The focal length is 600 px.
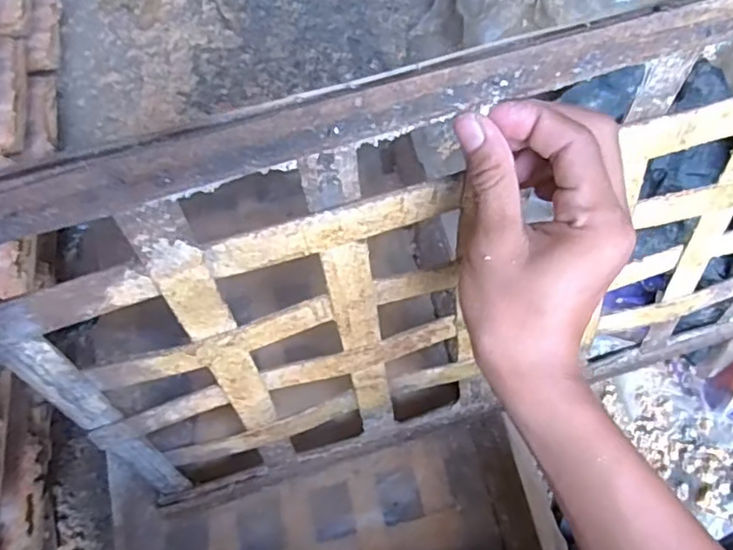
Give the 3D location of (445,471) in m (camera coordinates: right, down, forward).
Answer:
(0.068, 0.168, 0.489)

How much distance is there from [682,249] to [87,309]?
14.69 inches

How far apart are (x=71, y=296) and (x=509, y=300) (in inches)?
7.90

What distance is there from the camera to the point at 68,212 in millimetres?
246

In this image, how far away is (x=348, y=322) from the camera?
1.217ft

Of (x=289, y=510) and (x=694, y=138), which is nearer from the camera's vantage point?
(x=694, y=138)

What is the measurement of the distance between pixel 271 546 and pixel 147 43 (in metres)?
1.03

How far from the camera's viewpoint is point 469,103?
0.858 feet

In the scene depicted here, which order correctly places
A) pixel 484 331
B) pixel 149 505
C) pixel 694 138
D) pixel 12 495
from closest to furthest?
pixel 484 331 → pixel 694 138 → pixel 149 505 → pixel 12 495

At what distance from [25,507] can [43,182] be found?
2.004ft

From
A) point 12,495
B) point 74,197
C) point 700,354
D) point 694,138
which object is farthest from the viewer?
point 700,354

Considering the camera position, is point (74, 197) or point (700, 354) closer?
point (74, 197)

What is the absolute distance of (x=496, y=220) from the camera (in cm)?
26.1

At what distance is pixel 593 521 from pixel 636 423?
59.5 cm

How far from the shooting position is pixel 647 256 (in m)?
0.41

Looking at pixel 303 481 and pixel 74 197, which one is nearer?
pixel 74 197

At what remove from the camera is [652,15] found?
0.834 feet

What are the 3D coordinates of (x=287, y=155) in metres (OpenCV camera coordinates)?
(-0.031, -0.047, 0.255)

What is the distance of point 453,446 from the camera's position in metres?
0.50

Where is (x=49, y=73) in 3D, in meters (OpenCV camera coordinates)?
(-0.521, -0.324, 1.074)

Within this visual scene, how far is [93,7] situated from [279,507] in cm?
112.6

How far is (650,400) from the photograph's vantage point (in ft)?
2.56

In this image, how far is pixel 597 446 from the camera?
0.809 feet
